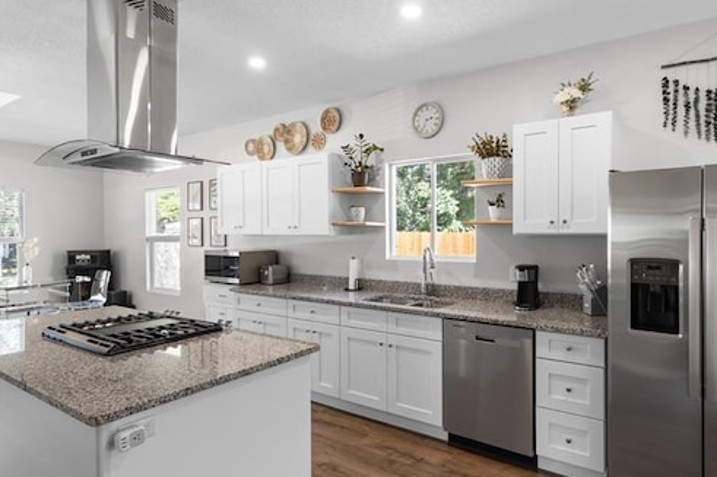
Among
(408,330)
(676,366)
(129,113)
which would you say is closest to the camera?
(676,366)

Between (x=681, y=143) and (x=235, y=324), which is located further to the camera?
(x=235, y=324)

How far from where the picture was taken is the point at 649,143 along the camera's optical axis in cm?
267

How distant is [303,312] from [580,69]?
109 inches

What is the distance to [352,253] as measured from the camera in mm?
4236

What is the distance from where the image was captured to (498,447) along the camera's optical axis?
8.99ft

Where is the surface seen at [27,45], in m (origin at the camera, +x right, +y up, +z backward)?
(-2.15, 1.26, -3.12)

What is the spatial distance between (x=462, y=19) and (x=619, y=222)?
4.74ft

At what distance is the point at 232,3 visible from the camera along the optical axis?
2.48m

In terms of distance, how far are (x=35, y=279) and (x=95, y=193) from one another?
4.68ft

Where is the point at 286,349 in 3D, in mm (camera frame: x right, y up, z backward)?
(-304, -480, -1996)

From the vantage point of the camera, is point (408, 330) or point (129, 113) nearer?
point (129, 113)

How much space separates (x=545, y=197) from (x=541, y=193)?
41 mm

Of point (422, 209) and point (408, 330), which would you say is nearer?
point (408, 330)

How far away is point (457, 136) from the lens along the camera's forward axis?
3520mm

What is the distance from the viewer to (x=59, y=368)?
1.79m

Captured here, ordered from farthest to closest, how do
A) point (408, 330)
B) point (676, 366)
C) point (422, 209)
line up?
point (422, 209) > point (408, 330) > point (676, 366)

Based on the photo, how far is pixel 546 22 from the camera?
2.56 metres

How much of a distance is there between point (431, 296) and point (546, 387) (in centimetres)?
125

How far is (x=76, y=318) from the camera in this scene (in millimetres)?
2728

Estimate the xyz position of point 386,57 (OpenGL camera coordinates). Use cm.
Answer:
(20, 129, -320)

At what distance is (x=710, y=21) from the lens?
246 centimetres

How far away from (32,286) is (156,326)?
2221 millimetres
